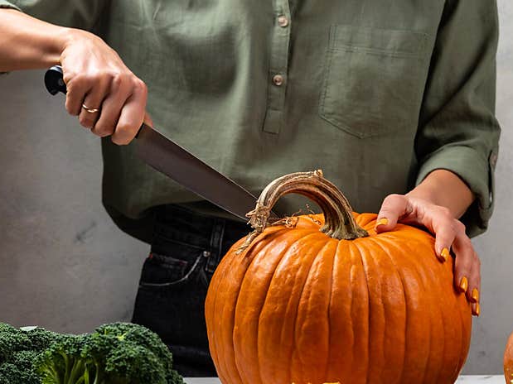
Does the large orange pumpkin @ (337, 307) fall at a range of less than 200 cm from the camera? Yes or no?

yes

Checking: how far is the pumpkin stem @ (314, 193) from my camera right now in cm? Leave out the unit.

115

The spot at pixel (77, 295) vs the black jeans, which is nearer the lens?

black jeans

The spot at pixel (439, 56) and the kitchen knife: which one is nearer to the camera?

kitchen knife

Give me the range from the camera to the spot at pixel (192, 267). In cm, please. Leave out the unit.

141

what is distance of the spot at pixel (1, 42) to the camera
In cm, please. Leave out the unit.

126

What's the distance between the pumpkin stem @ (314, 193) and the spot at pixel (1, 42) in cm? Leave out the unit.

38

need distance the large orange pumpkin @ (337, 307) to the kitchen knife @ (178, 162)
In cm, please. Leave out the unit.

22

